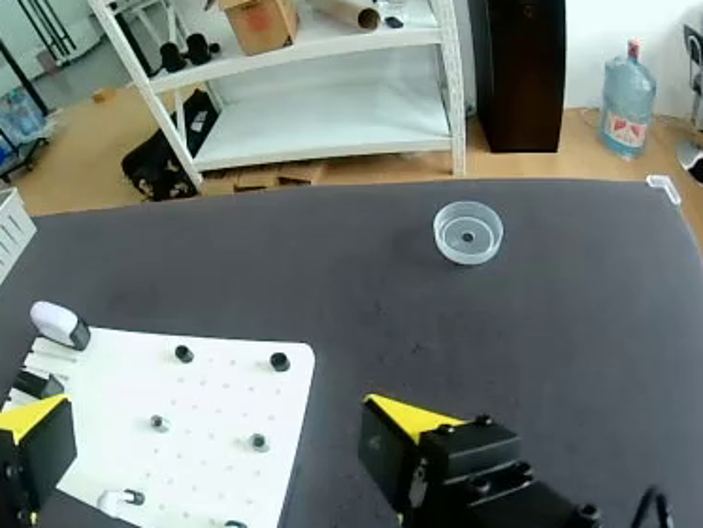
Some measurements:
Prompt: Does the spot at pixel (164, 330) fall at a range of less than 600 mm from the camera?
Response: Yes.

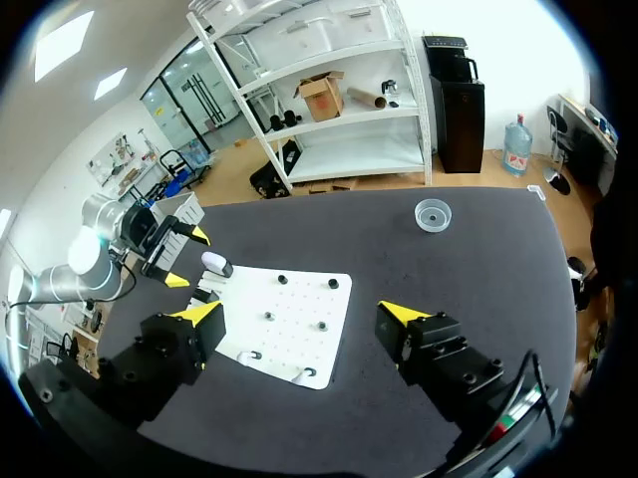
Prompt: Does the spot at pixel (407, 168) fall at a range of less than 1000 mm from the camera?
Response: No.

